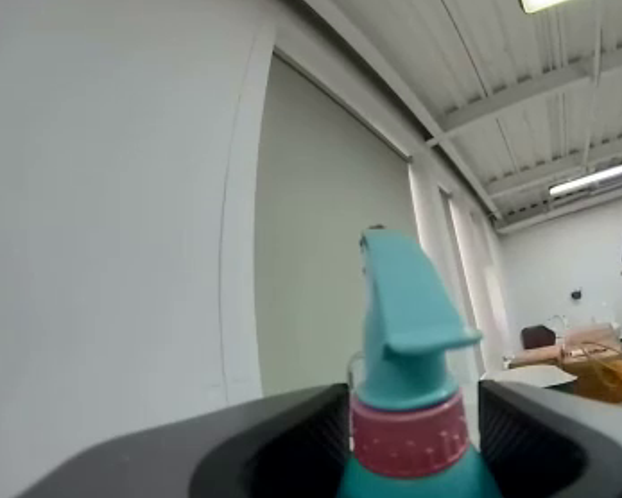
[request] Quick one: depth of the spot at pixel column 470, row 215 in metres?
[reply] ~2.87 m.
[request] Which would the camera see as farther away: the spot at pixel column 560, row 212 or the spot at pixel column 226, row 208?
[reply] The spot at pixel column 560, row 212.
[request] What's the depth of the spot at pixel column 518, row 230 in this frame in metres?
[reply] ~3.71 m.
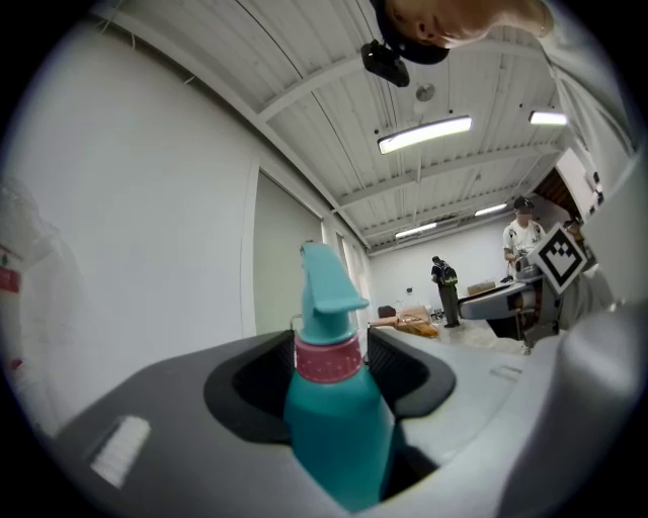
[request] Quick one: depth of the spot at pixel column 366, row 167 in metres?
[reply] ~2.09 m.
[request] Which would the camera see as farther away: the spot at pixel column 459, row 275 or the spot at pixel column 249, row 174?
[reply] The spot at pixel column 459, row 275.
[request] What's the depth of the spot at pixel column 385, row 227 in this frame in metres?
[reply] ~3.98 m.
